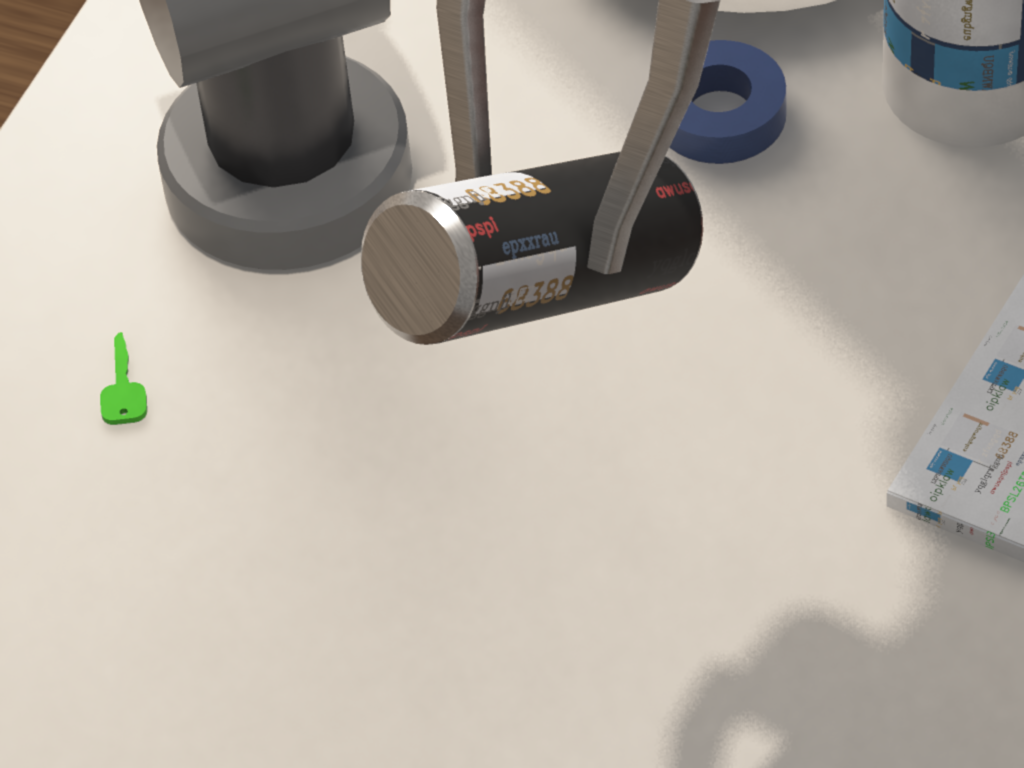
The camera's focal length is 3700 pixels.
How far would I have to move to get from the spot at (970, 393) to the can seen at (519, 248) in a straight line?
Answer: 0.48 meters.
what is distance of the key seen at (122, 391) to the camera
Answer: 1.73 meters.
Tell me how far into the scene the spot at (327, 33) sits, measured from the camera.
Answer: 1.69 meters.
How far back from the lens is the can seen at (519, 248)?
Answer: 1.26 meters.
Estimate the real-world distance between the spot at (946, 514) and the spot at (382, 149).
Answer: 0.33 meters.
